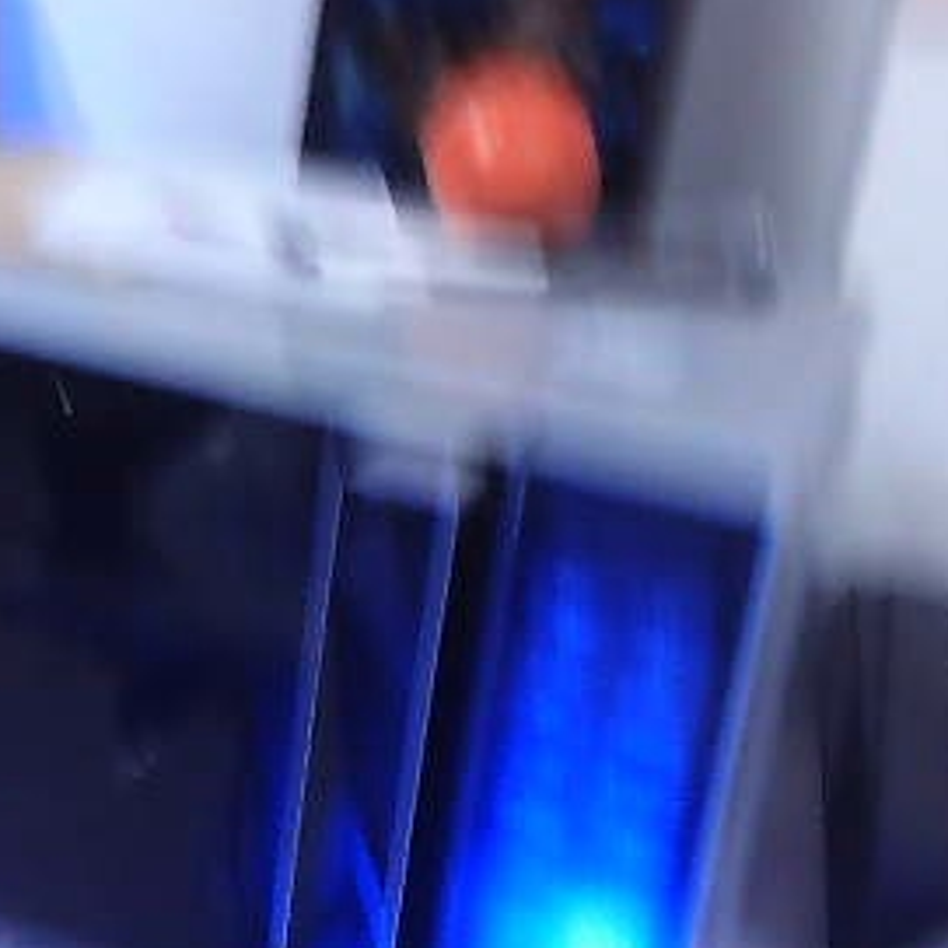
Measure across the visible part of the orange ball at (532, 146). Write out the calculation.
Actual size ~ 7.6 cm
Endpoints: (421, 146), (596, 146)
Apparent size = 596 - 421 = 175 px
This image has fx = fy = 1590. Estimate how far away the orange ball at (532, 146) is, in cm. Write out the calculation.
Distance = focal length * actual size / apparent size = 1590 * 7.6 / 175 = 69.1 cm
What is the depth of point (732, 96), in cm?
103.0
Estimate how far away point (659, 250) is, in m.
0.678
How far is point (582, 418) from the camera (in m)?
0.452
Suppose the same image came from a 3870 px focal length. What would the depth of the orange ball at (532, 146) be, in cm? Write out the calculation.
Distance = focal length * actual size / apparent size = 3870 * 7.6 / 175 = 168.1 cm
